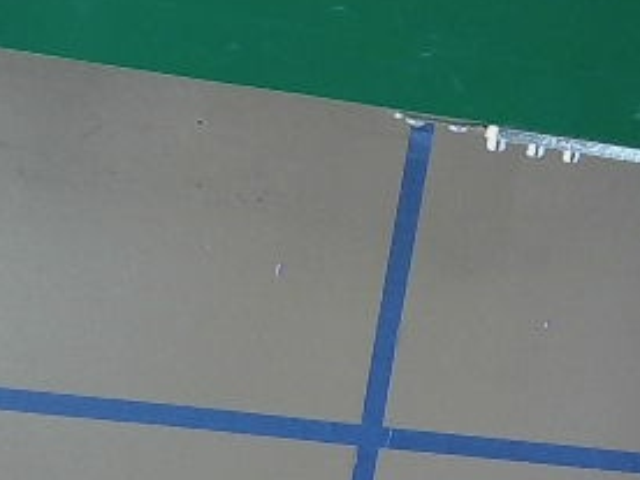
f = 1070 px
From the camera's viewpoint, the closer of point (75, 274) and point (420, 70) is point (420, 70).
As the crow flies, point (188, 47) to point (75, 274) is 13.3 centimeters.
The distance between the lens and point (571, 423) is 48.7 centimeters.
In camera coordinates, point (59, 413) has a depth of 46.6 centimeters.
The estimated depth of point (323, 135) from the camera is 44.6 centimeters.
